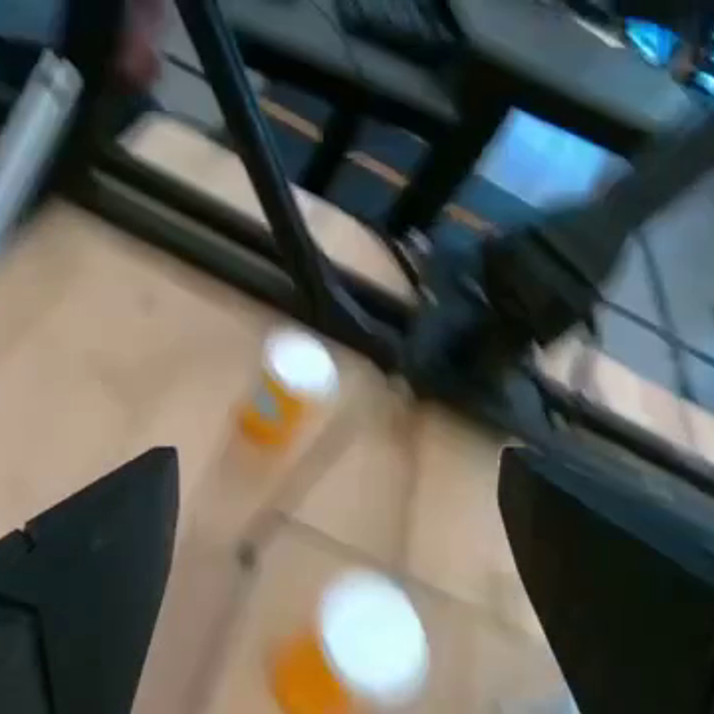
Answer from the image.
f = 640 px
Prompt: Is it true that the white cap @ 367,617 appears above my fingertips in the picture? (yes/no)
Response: No.

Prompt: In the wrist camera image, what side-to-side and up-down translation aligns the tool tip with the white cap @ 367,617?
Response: Right by 21mm, down by 132mm.

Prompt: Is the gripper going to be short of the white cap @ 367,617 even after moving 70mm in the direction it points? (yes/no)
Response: Yes.

